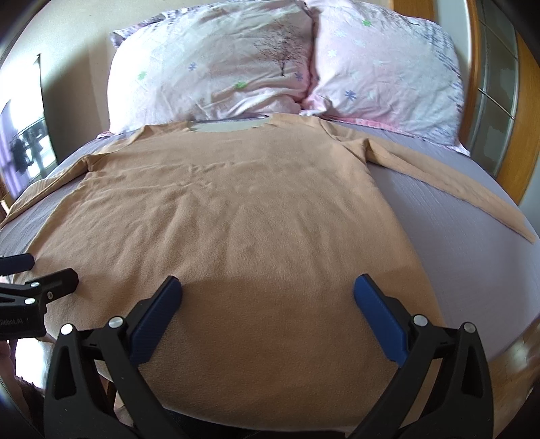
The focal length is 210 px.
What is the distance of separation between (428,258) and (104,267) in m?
0.250

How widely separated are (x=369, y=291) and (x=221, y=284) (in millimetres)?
79

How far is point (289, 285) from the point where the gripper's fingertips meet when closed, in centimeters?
2.1

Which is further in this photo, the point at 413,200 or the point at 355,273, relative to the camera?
the point at 413,200

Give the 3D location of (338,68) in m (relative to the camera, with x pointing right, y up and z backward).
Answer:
(0.146, 0.320, -0.336)

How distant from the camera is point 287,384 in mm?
70

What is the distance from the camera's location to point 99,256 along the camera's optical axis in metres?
0.121

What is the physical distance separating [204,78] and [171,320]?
43.4 centimetres

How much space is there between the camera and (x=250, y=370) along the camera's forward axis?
0.248ft

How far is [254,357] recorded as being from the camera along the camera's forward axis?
0.081 metres

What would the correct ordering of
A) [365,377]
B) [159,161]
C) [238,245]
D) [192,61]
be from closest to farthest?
[365,377]
[238,245]
[159,161]
[192,61]

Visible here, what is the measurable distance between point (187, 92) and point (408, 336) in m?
0.488

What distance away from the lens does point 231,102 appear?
38.3 centimetres

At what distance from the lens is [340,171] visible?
20.6cm

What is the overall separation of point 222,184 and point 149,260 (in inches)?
3.91

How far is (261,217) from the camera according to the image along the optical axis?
0.154m

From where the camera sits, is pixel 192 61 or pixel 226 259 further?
pixel 192 61

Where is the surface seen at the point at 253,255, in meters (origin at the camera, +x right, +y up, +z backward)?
(-0.010, -0.022, -0.127)

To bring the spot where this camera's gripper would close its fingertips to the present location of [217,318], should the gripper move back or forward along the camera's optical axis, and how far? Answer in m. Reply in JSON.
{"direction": "back", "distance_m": 0.034}

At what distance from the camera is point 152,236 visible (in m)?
0.139

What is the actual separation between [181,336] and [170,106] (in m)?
0.452

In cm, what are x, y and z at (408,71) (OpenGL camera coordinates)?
(30.5, 32.6, -28.6)

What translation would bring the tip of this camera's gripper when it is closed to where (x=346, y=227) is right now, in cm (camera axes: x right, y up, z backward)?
(5.4, 3.1, -1.4)

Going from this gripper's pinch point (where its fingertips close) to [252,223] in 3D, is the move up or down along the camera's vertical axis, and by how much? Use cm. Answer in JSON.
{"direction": "up", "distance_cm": 3.4}

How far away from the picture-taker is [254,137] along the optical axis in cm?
29.3

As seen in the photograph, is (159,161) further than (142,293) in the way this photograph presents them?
Yes

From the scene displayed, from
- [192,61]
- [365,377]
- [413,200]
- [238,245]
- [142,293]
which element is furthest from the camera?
[192,61]
